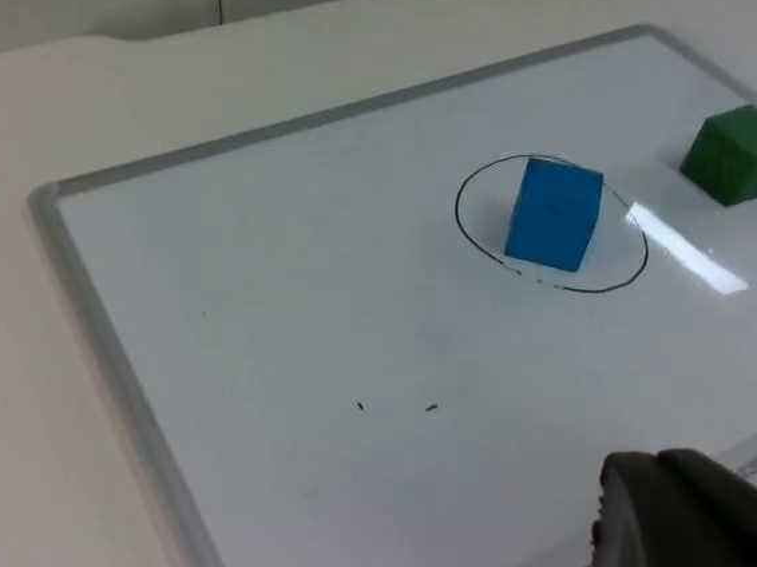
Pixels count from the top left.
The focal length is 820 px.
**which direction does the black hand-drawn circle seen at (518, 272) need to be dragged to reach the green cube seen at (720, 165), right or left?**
right

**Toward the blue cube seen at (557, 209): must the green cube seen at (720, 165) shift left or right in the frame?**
left

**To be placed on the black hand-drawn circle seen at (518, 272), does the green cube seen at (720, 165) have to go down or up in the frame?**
down

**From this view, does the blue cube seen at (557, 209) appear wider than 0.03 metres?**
yes

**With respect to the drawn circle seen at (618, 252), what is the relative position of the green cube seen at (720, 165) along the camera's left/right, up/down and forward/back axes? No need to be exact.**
0.08 metres to the right, then 0.06 metres up, then 0.03 metres forward

